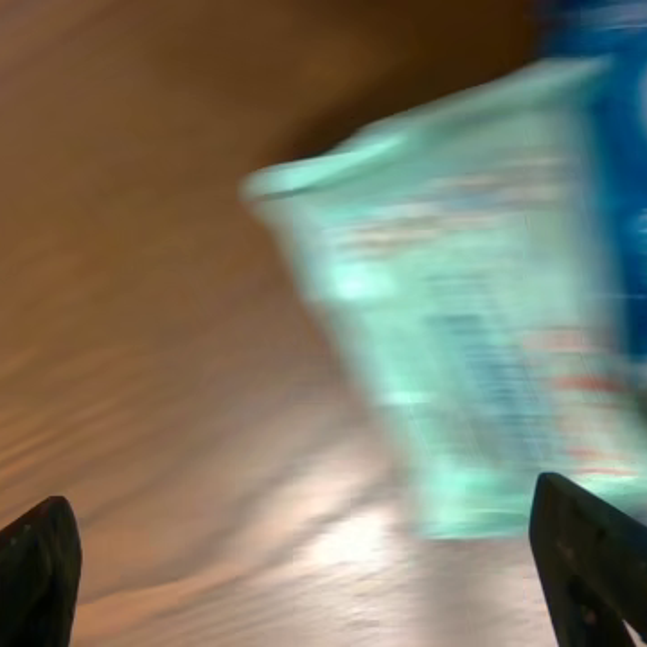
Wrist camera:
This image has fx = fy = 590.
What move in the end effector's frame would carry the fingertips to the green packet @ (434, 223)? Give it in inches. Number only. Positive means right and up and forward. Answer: [1.4, 1.3, 2.9]
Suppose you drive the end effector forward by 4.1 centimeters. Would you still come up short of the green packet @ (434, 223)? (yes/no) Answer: Yes
